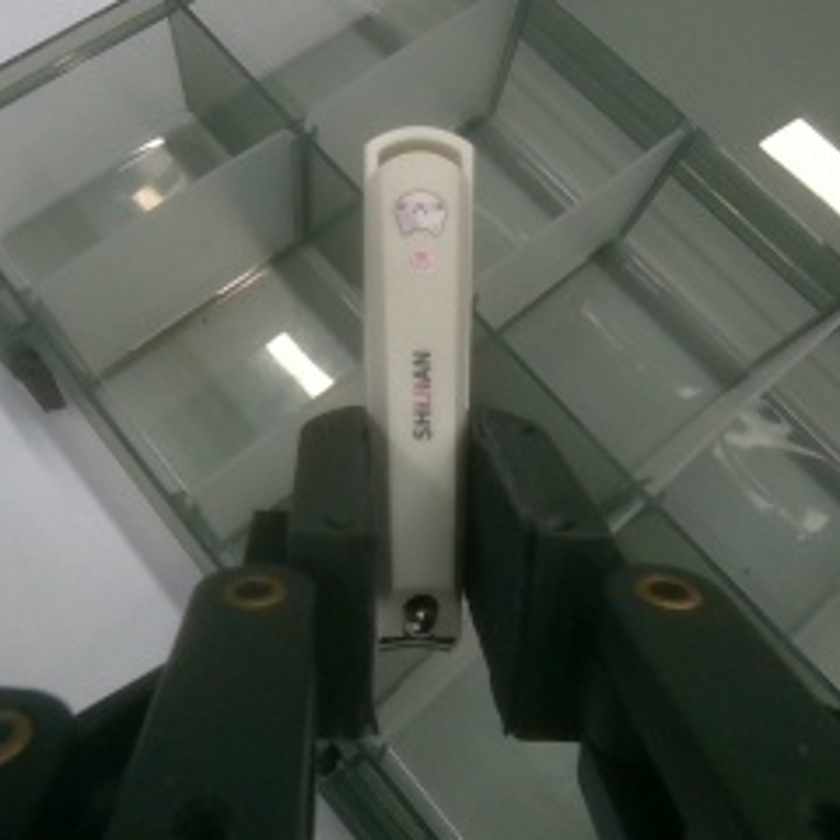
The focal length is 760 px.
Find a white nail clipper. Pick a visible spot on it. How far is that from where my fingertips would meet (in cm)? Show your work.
Where the fingertips would meet: pixel (405, 464), depth: about 11.2 cm
White nail clipper: pixel (421, 159), depth: about 8.7 cm
Ahead = object depth - fingertip depth = 8.7 - 11.2 = -2.5 cm
Right of the fingertips: about 0.0 cm
Down from the fingertips: about -3.6 cm
Straight-line distance = sqrt(ahead^2 + right^2 + down^2) = sqrt((-2.5)^2 + 0.0^2 + (-3.6)^2) = 4.4 cm
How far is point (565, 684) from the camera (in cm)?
7.5
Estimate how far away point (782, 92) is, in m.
0.21
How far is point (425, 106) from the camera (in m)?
0.18
